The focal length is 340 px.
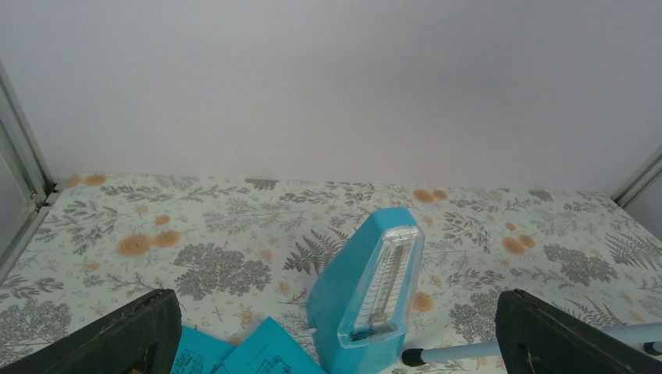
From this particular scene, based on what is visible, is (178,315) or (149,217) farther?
(149,217)

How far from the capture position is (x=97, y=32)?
41.7cm

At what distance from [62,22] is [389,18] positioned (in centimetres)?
41.1

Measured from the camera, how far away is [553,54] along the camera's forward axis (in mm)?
543

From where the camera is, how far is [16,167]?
1.567ft

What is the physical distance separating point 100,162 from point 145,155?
0.234 feet

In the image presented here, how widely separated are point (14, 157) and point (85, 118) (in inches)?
4.26

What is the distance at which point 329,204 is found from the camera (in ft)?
1.942

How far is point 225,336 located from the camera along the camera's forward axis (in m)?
0.384

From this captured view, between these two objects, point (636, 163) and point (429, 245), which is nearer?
point (429, 245)

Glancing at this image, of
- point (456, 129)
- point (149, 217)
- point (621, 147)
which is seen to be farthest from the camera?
point (621, 147)

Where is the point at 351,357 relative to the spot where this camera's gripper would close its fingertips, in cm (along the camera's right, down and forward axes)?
(1.8, 14.3, 25.3)

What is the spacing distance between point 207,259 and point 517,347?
1.438 ft

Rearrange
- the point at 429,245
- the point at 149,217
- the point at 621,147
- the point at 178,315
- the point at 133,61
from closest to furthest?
the point at 178,315
the point at 133,61
the point at 149,217
the point at 429,245
the point at 621,147

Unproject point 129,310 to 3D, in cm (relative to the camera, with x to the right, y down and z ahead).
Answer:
(-4.7, 2.9, 7.7)

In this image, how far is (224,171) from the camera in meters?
0.586

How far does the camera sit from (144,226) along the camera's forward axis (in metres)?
0.482

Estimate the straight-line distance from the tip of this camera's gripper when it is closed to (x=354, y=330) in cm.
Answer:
27.6

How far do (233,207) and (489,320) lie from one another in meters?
0.415

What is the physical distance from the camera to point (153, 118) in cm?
50.2

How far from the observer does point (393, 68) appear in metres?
0.514

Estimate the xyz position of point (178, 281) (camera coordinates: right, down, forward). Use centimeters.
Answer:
(-19.5, 12.1, 42.6)

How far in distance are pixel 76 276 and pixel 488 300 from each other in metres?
0.552

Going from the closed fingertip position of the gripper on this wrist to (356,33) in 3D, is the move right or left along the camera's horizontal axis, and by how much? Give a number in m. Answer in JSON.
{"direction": "right", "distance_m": 0.032}

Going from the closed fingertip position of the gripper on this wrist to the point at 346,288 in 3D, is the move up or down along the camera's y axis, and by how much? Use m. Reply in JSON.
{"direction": "down", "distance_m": 0.068}

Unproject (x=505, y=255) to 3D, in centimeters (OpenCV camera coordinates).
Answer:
(29.7, 12.0, 57.7)

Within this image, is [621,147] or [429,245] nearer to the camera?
[429,245]
